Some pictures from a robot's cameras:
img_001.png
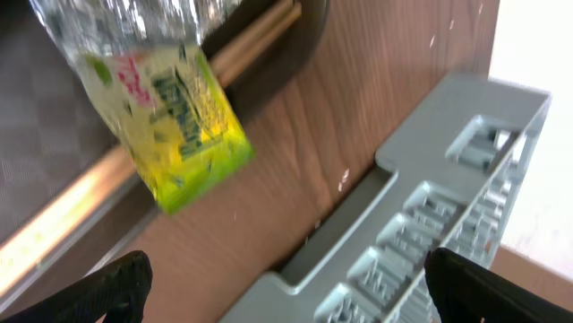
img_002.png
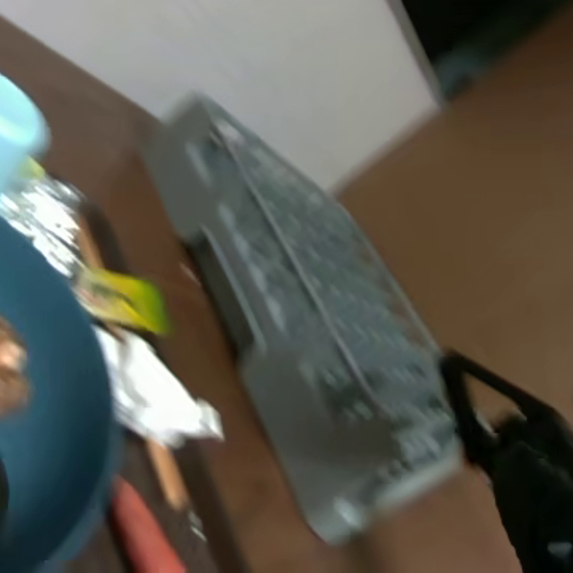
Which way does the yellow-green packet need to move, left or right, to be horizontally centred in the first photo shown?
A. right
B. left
A
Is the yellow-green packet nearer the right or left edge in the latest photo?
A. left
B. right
A
